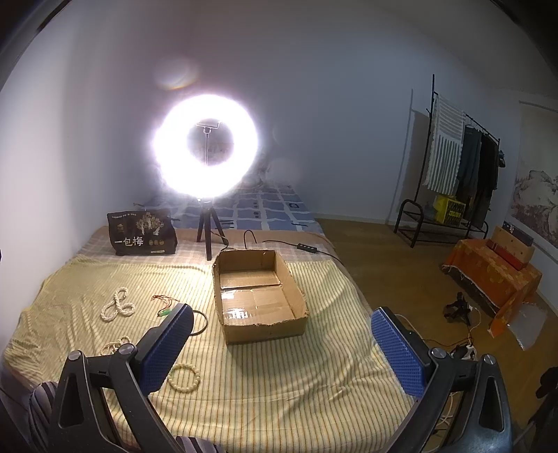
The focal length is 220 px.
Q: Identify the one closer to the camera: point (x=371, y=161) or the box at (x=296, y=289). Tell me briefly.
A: The box at (x=296, y=289), I think.
